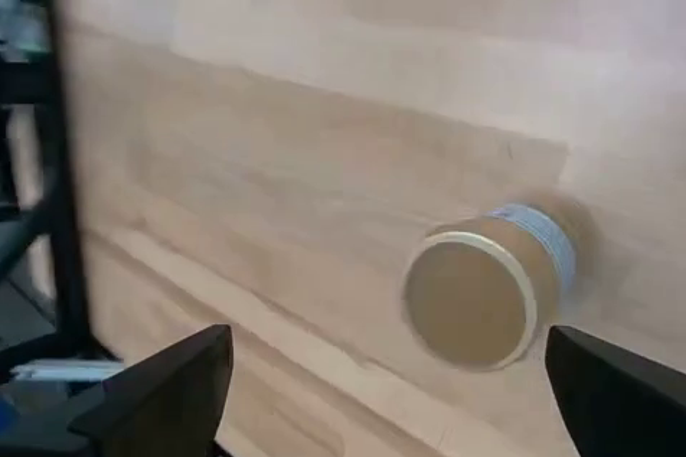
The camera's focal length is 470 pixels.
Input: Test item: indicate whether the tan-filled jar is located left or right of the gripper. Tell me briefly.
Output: Hmm, right.
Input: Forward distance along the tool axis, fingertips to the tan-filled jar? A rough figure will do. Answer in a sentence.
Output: The tan-filled jar is 6 cm ahead.
